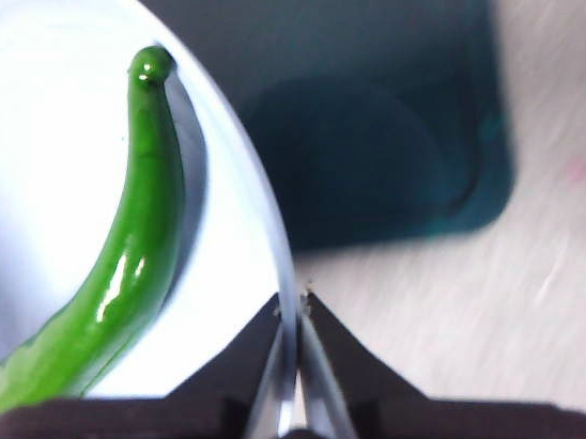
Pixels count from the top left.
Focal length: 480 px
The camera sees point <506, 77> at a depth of 18 cm.
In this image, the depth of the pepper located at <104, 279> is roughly 15 cm.
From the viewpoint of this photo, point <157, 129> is 14 cm away.
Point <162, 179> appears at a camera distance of 14 cm.
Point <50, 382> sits 16 cm from the camera.
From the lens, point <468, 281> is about 20 cm away.
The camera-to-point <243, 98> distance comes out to 23 cm.
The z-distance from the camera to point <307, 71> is 22 cm.
